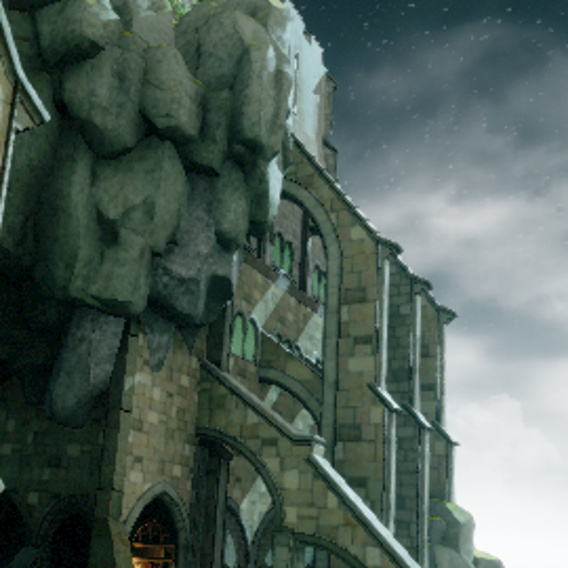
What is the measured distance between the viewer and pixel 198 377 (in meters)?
23.7

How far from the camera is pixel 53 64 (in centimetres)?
2076

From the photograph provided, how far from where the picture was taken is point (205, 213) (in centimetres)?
2228

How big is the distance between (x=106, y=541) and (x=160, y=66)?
1435 centimetres

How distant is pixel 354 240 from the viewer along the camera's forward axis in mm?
27862

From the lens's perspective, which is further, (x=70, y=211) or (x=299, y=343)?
(x=299, y=343)

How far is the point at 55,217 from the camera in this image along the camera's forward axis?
20.1 metres

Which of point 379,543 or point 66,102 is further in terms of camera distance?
point 66,102

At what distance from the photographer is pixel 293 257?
32966 mm

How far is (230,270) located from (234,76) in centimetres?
647

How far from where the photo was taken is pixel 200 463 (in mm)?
22595

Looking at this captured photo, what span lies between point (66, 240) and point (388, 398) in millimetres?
12640

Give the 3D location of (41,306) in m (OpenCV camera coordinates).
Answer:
(-7.75, 0.71, 20.61)

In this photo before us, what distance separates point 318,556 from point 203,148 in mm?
14800

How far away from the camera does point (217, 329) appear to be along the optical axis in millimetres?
24461

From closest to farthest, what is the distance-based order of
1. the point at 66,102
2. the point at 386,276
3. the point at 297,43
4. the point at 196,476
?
the point at 66,102 → the point at 196,476 → the point at 386,276 → the point at 297,43

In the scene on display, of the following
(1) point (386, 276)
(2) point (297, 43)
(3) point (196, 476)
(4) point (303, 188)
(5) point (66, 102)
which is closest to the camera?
(5) point (66, 102)

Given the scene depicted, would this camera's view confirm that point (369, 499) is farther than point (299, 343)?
No

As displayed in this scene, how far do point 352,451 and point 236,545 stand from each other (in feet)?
18.7

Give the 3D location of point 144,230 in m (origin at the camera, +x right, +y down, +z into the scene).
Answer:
(-4.37, -1.58, 20.69)

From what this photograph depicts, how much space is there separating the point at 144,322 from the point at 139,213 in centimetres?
344

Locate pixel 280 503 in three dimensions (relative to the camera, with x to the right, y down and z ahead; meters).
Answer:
(-0.13, 7.00, 20.78)

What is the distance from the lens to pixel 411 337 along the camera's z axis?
98.1 feet
